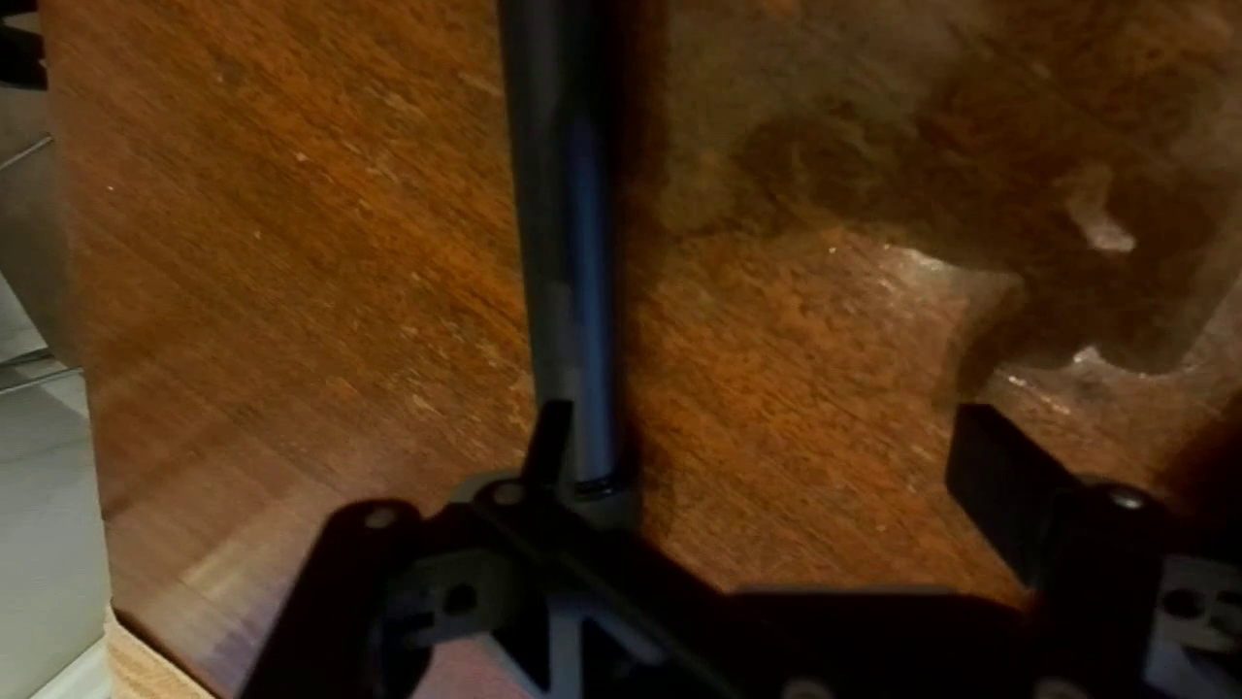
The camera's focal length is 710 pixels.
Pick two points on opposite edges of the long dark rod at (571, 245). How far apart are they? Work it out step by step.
Physical size ≈ 2.4 cm
Endpoints: (521, 250), (611, 242)
Size in the image = sqrt((611 - 521)^2 + (250 - 242)^2) = 90 px
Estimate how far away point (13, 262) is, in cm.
195.6
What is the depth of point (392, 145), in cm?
20.5
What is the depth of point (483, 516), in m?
0.111
